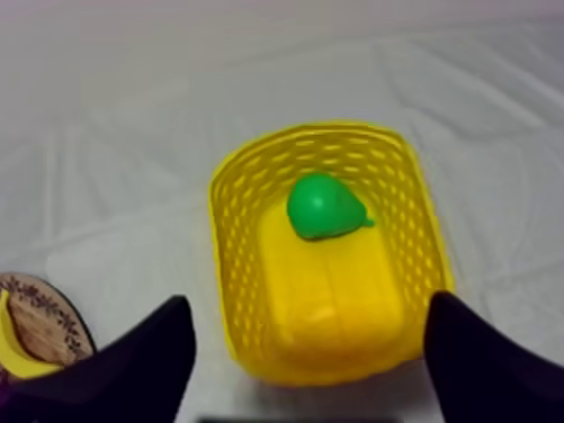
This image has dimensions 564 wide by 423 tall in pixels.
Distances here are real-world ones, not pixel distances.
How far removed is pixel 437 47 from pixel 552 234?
286 millimetres

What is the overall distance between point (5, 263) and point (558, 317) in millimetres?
652

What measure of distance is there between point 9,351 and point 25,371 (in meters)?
0.034

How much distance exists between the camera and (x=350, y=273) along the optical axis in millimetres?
422

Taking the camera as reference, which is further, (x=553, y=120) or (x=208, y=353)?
(x=553, y=120)

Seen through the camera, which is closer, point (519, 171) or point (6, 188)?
point (519, 171)

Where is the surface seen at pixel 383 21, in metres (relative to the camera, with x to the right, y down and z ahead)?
(0.129, -0.251, 0.527)

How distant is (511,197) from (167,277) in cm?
38.2

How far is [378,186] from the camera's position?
1.383ft

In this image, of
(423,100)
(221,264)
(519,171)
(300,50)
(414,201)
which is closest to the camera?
(221,264)

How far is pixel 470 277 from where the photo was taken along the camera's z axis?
0.405 metres

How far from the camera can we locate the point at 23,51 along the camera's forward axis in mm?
460

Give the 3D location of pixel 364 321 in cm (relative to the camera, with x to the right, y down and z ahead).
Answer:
(7.6, 10.4, 39.9)

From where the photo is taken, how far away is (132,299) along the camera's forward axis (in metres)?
0.442

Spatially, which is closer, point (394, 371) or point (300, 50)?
point (394, 371)

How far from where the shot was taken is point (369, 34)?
1.773 feet

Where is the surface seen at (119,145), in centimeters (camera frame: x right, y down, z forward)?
(-20.7, -8.3, 52.7)

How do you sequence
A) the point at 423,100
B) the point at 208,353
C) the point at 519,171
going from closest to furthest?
the point at 208,353 → the point at 519,171 → the point at 423,100

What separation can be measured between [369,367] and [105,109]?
0.466 m

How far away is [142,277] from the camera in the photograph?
452 millimetres

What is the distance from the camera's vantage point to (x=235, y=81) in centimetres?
54.4

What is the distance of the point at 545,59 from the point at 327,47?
0.309 metres

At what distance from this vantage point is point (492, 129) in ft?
1.538
